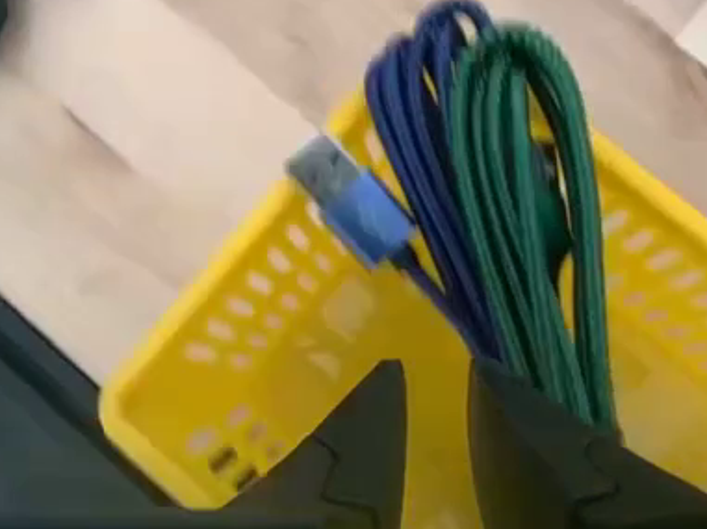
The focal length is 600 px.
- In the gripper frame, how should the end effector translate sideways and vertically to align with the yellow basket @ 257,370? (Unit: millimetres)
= left: 45; down: 27
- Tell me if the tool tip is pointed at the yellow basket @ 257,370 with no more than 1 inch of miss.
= no
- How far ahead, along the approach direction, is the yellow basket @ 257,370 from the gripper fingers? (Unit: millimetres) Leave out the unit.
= 53
